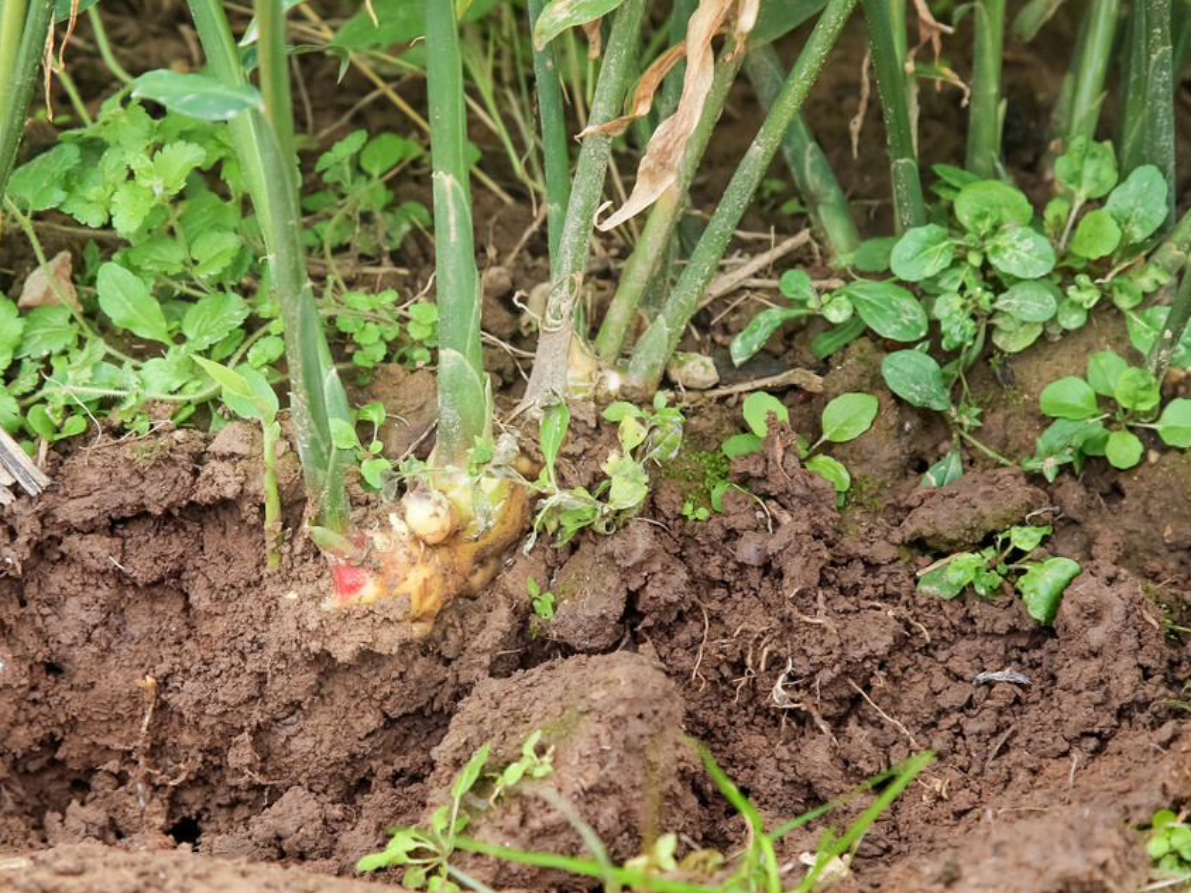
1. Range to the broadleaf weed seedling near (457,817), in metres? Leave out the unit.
0.738
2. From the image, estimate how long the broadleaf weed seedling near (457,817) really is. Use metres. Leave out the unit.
0.097
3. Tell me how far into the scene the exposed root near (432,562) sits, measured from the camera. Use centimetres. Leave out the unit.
81.3
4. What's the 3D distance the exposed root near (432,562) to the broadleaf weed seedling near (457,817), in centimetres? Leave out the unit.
13.4
